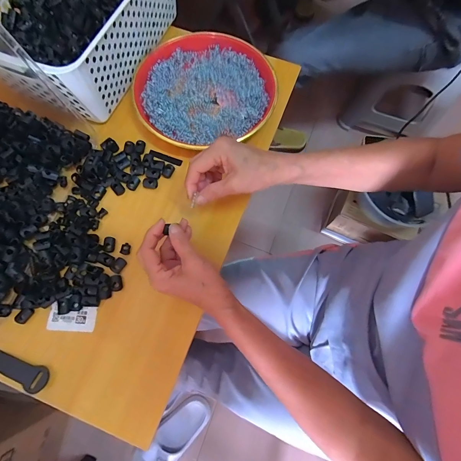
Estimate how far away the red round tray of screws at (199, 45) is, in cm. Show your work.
Edges: (132, 90), (277, 90)
Actual size ≈ 22.9 cm
Apparent size = 277 - 132 = 145 px
Focal length ≈ 270 px
Depth = focal length · actual size / apparent size = 270 · 22.9 / 145 = 42.6 cm
